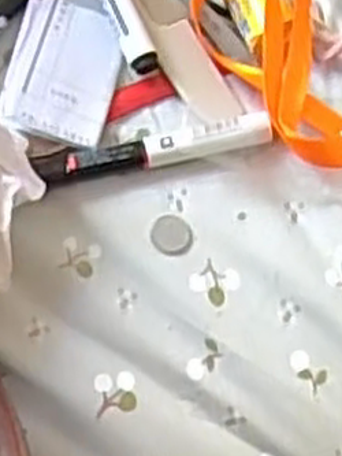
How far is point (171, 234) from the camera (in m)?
0.49
